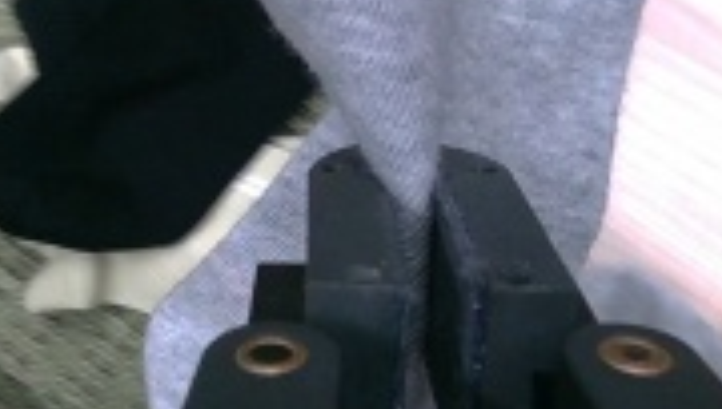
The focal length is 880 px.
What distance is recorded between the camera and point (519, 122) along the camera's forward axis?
15.5 centimetres

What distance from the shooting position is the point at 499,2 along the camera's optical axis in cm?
15.4

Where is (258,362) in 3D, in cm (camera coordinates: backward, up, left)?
(-7.5, -1.3, 0.9)

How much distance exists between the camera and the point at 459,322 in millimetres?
86

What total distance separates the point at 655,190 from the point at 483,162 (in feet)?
0.79

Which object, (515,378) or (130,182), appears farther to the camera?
(130,182)

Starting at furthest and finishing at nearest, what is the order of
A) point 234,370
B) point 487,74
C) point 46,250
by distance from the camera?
point 46,250
point 487,74
point 234,370

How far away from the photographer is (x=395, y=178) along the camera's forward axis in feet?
0.35

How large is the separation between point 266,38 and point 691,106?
0.17 metres

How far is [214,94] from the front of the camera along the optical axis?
1.034 feet

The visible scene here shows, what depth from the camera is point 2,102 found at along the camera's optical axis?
0.933 feet

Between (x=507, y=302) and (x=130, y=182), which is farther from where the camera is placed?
(x=130, y=182)

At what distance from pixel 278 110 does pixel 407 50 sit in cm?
22.3

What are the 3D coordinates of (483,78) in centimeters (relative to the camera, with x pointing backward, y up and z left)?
(-15.2, 2.2, -2.1)

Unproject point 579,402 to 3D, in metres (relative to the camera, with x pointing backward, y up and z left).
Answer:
(-0.070, -0.016, -0.017)

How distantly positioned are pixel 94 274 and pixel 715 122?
9.54 inches

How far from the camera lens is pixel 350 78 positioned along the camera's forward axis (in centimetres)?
10.0

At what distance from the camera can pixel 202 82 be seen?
314 millimetres

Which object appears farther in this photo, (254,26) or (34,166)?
(254,26)

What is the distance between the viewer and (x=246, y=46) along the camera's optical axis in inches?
12.60

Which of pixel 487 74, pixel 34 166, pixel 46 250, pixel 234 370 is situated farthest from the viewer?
pixel 46 250

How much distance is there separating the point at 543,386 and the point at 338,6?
0.147 feet

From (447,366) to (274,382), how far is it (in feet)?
0.09
